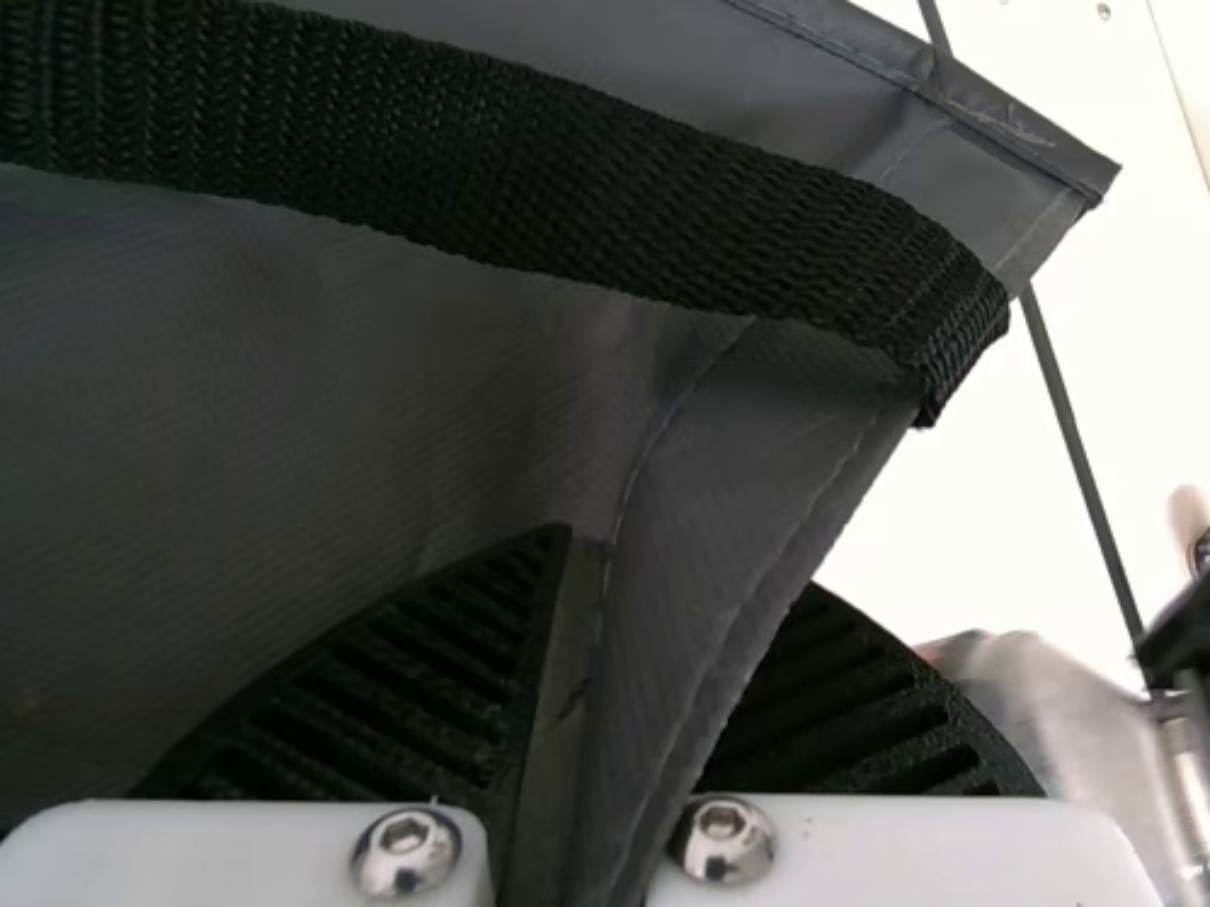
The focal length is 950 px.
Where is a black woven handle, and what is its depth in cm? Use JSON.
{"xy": [471, 158], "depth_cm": 13.1}
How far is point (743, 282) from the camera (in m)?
0.131
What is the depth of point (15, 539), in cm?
14.0
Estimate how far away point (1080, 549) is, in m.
0.520
